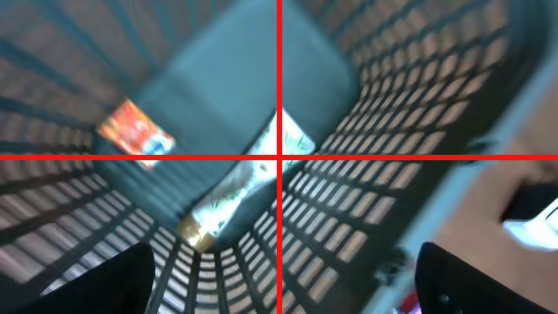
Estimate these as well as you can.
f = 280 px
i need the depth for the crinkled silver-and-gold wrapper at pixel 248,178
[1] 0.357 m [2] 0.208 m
1
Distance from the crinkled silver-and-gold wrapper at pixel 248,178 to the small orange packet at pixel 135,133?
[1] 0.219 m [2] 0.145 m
2
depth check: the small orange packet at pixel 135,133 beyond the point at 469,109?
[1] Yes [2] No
1
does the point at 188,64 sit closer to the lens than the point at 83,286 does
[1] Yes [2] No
2
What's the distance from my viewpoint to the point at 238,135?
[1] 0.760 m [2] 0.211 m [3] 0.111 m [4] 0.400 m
4
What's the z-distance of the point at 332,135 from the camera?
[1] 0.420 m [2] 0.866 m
1
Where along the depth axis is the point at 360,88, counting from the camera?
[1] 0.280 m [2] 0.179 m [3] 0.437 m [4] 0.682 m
3
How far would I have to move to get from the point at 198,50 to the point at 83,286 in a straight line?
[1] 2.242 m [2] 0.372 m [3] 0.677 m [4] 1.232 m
2
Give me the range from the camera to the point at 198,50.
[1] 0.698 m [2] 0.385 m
2
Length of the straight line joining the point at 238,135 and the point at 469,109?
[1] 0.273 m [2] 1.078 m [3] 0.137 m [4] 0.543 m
1
